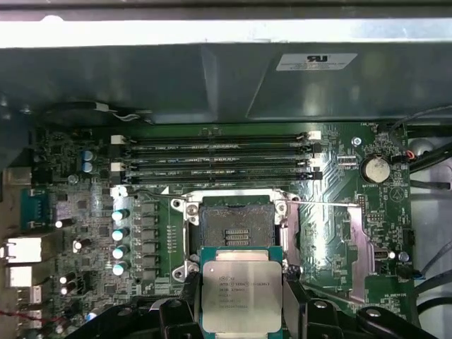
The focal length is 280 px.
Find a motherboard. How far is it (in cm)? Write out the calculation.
Position in the image: (124, 204)
Opposite edges: (17, 234), (410, 215)
Span in the image = sqrt((410 - 17)^2 + (234 - 215)^2) = 393 px
Real span: about 30.4 cm
Distance from the camera = focal length * real span / span in the image = 280 * 30.4 / 393 = 21.7 cm
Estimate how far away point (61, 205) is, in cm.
22.2
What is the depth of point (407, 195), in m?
0.229
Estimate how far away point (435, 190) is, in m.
0.244
